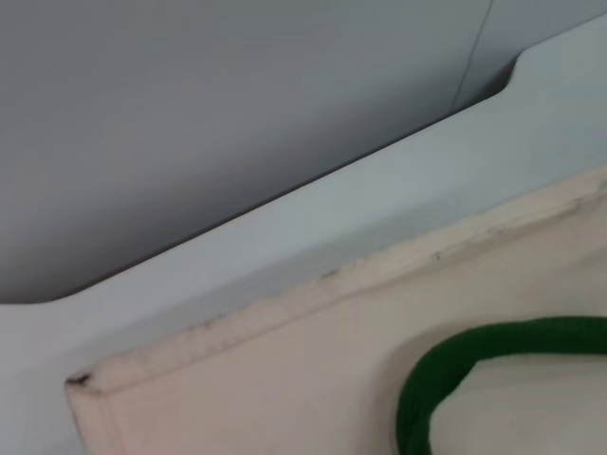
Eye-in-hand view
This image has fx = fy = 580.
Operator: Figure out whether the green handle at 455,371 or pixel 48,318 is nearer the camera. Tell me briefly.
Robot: The green handle at 455,371, I think.
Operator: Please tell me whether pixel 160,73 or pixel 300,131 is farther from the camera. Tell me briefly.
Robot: Pixel 300,131.
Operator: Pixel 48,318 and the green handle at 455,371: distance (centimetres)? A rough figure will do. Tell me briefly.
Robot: 18 centimetres or so.
